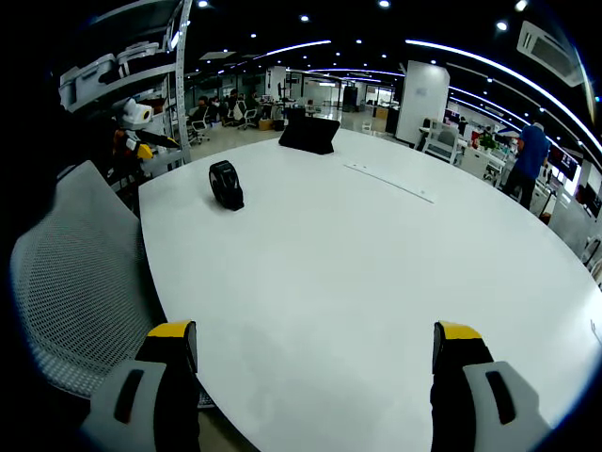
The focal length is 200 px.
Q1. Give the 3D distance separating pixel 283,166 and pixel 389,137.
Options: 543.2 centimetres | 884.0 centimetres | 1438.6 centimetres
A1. 543.2 centimetres

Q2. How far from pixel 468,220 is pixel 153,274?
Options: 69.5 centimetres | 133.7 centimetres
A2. 69.5 centimetres

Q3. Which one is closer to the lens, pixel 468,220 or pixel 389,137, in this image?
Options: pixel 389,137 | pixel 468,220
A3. pixel 468,220

